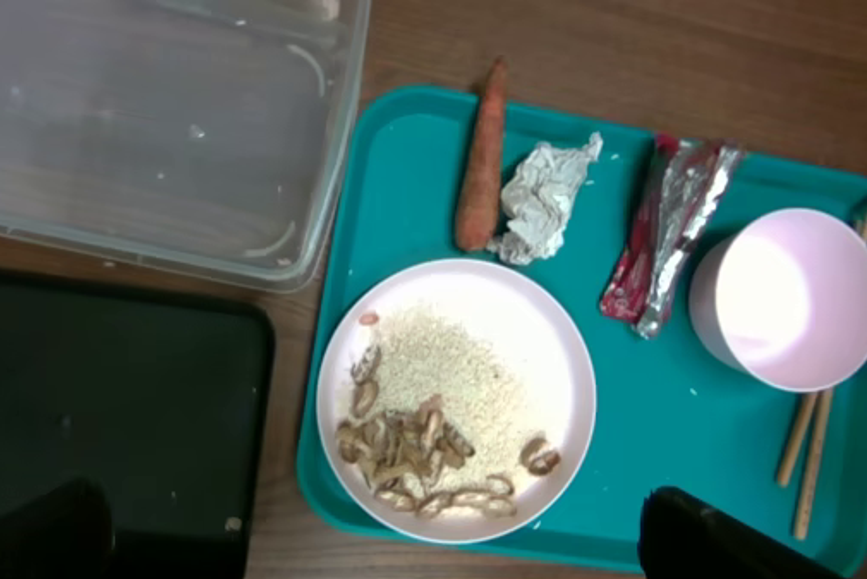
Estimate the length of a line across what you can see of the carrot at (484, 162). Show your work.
True size ~ 12.9 cm
Edge pixels: (472, 249), (499, 57)
Size in pixels = sqrt((499 - 472)**2 + (249 - 57)**2) = 194 px
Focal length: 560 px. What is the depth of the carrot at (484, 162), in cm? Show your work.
Distance = focal length * true size / size in pixels = 560 * 12.9 / 194 = 37.2 cm
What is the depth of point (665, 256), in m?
0.36
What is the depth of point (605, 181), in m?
0.40
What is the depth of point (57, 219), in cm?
36.5
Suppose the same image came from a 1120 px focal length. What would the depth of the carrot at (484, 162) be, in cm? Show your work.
Distance = focal length * true size / size in pixels = 1120 * 12.9 / 194 = 74.5 cm
